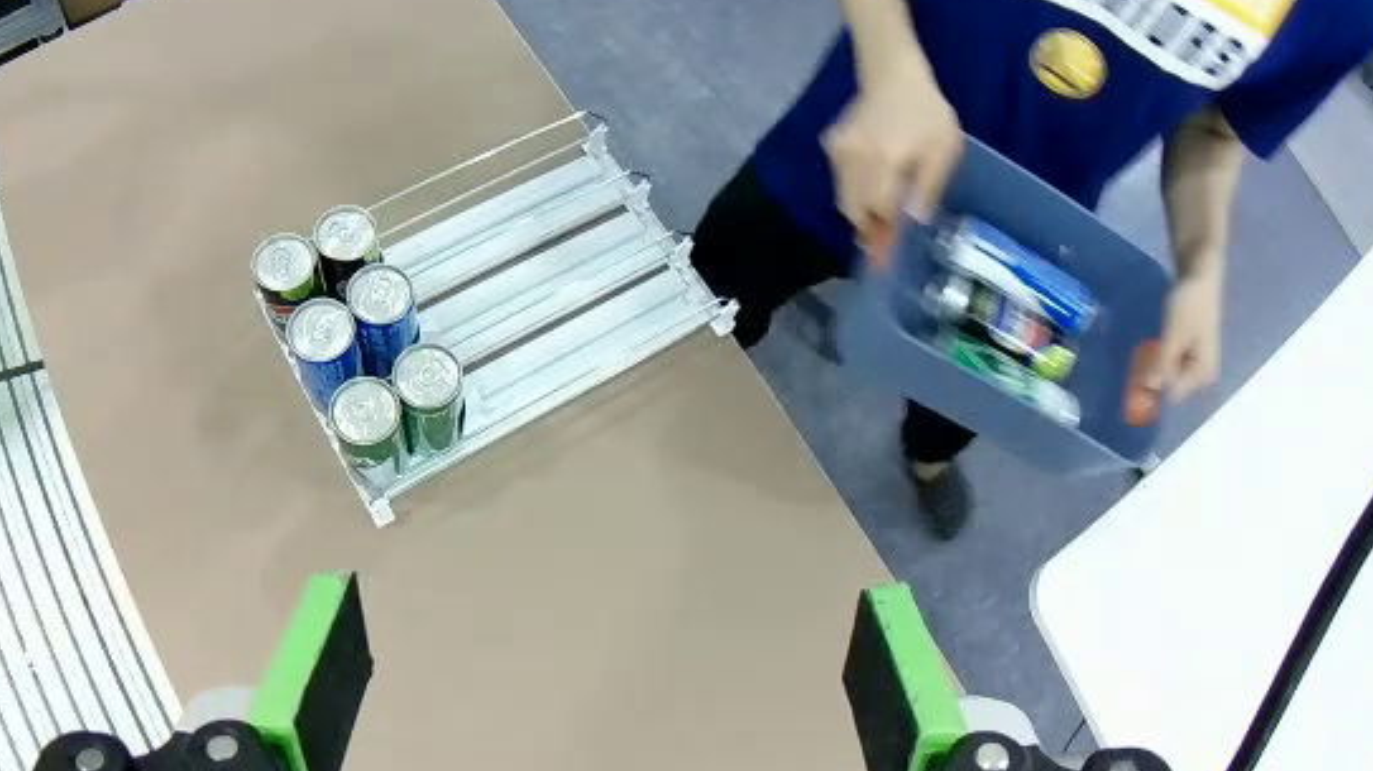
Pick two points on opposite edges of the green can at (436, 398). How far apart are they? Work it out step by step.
Physical size ≈ 4.4 cm
Edge pixels: (402, 401), (462, 397)
Apparent size = √((462 - 402)² + (401 - 397)²) = 60 px
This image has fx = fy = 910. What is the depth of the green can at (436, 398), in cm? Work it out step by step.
Distance from the camera = focal length × physical size / apparent size = 910 × 4.4 / 60 = 66.7 cm
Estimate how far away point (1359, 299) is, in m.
1.029
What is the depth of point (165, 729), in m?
0.762
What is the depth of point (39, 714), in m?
0.750
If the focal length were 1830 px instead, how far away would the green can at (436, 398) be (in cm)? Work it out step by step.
Distance from the camera = focal length × physical size / apparent size = 1830 × 4.4 / 60 = 134.2 cm
